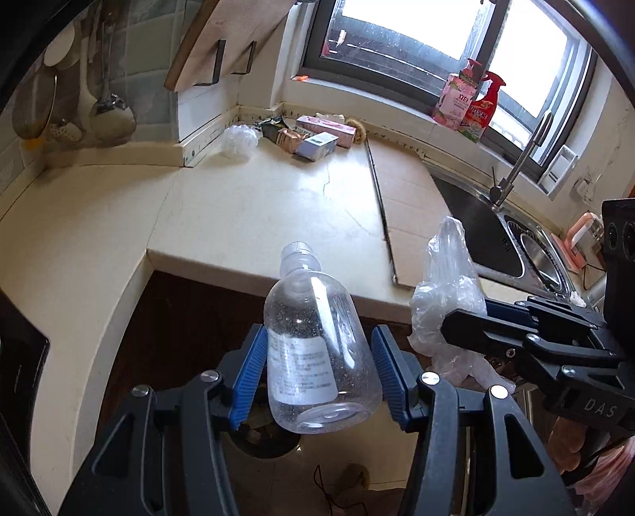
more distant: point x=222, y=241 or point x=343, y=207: point x=343, y=207
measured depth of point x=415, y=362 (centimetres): 8.4
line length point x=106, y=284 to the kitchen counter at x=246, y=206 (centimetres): 20.2
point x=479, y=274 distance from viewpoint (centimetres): 33.3
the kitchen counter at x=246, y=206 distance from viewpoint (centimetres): 30.3
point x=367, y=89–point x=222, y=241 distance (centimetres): 64.8
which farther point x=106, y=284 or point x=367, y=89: point x=367, y=89
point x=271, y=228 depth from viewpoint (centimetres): 28.9
